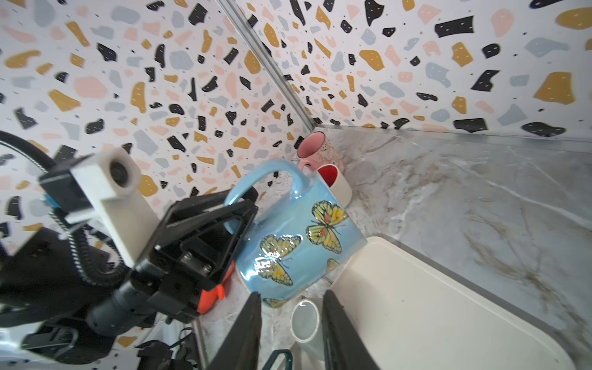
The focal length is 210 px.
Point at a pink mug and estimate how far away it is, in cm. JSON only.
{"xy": [317, 153], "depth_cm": 50.7}
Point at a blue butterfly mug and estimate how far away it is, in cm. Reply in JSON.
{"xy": [303, 238], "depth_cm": 17.2}
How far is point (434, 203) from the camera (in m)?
0.390
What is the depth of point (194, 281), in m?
0.182
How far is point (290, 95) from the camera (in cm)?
77.8
